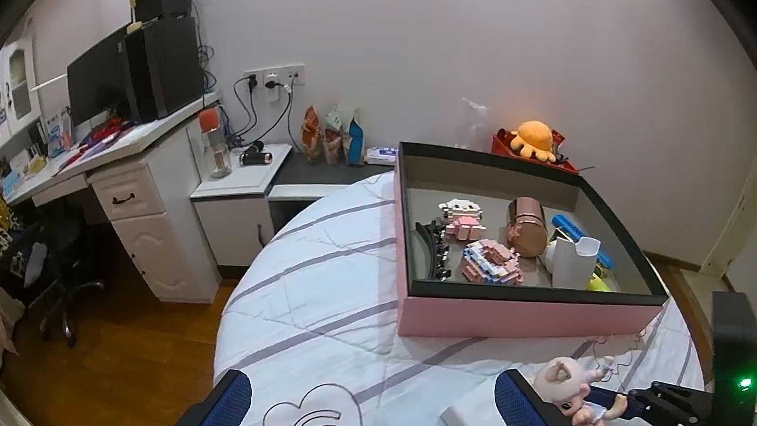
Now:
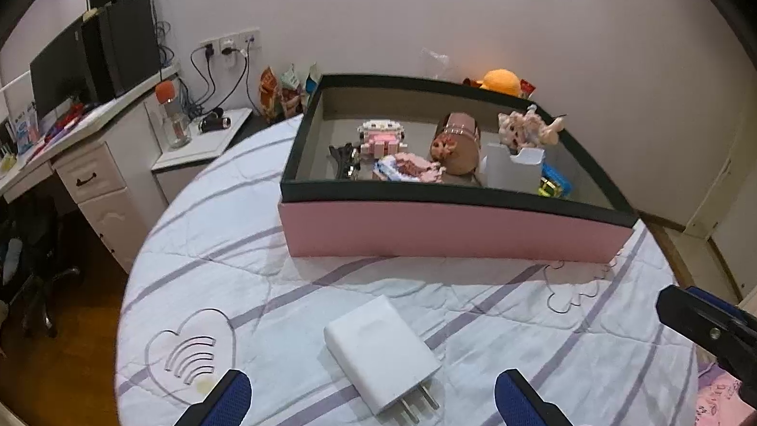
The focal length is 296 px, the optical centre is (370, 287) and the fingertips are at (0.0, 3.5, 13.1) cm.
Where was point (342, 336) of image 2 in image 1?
[464, 413]
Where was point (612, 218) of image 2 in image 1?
[649, 301]
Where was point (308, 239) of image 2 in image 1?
[421, 325]
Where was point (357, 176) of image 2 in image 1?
[449, 260]
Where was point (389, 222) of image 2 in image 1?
[491, 315]
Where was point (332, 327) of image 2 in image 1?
[457, 408]
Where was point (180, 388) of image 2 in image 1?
out of view
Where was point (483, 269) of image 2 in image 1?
[552, 348]
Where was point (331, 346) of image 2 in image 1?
[448, 420]
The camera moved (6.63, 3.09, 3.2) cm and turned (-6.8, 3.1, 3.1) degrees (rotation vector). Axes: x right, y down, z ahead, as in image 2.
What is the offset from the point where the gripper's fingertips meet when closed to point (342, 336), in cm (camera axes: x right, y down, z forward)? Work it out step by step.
Same point in image 1: (464, 413)
Lens distortion: too large to triangulate
Depth ≈ 14.4 cm
Right of the camera = (x - centre x) · depth / focal length = (342 - 370) · 14.4 / 296 = -1.4 cm
Down from the camera = (y - centre y) · depth / focal length = (336 - 287) · 14.4 / 296 = 2.4 cm
Offset = (right, down, depth) - fingertips = (-1.4, 2.4, 14.4) - (0.0, 3.5, 13.1) = (-1.4, -1.1, 1.3) cm
If I closed now, would that point be between the fingertips? no
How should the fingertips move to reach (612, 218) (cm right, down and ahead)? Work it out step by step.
Same point in image 1: (649, 301)
Lens distortion: too large to triangulate
Depth ≈ 16.9 cm
Right of the camera ≈ 19.0 cm
Down from the camera ≈ -5.3 cm
Offset = (right, down, depth) - fingertips = (19.0, -5.3, 16.9) - (0.0, 3.5, 13.1) = (19.0, -8.8, 3.8) cm
If I closed now, would that point be between the fingertips? no
